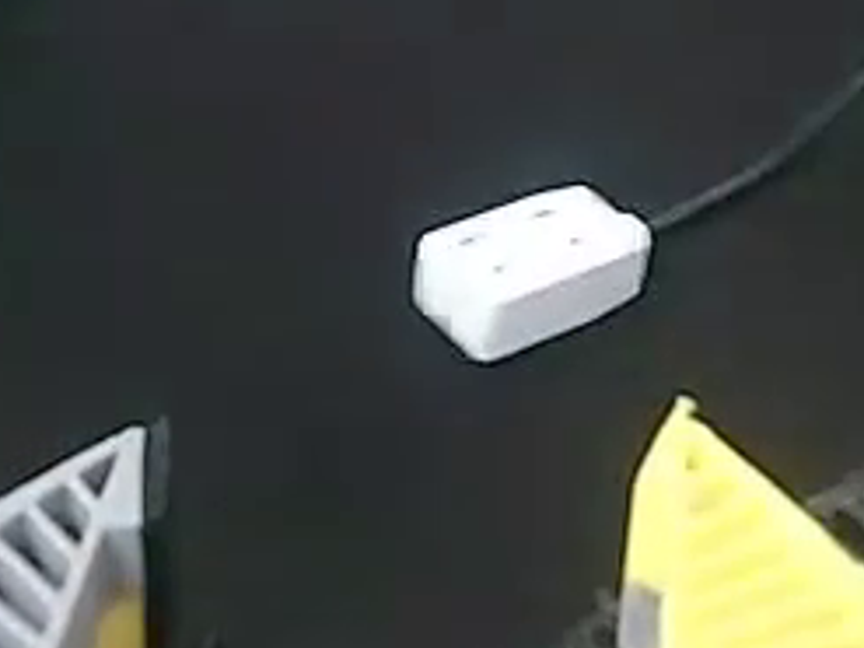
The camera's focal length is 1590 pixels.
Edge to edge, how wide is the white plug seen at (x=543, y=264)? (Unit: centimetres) 3 centimeters
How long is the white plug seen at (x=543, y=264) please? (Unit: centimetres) 6 centimeters
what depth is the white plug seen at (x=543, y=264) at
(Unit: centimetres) 36 centimeters
